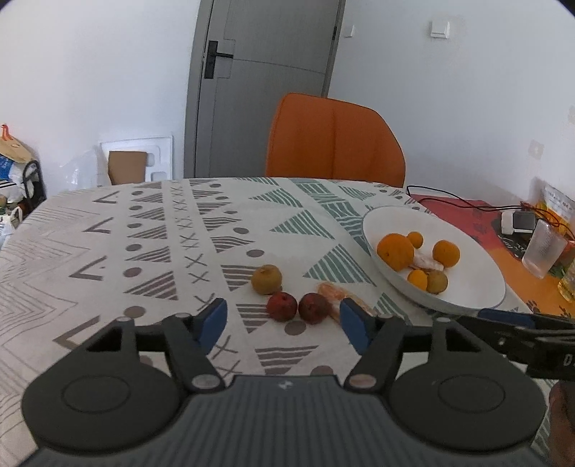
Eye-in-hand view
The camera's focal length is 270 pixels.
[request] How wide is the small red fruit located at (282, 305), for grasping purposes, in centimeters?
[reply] 2.5
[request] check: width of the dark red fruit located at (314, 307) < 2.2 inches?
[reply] Yes.
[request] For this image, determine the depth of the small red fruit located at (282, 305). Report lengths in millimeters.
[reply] 210
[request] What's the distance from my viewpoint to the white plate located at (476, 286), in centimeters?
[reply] 27.1
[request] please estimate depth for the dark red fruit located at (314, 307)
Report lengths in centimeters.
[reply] 21.0
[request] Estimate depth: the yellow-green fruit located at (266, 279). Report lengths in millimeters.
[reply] 229
